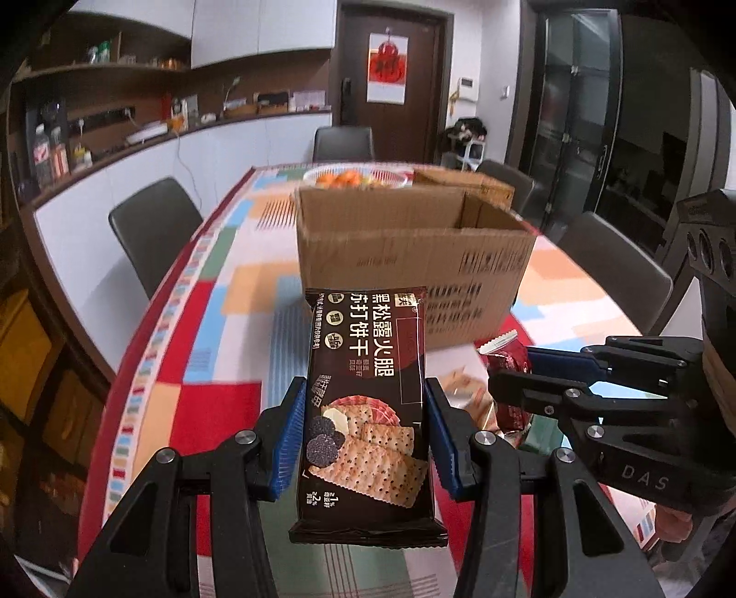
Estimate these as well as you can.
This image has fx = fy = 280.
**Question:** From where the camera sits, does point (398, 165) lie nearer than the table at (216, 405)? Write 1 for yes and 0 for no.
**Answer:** 0

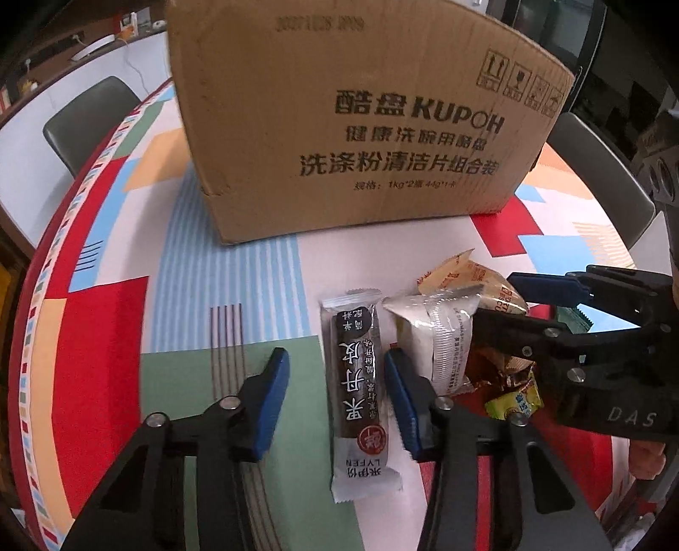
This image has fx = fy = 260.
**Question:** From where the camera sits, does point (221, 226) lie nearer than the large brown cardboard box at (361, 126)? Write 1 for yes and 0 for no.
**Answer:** 0

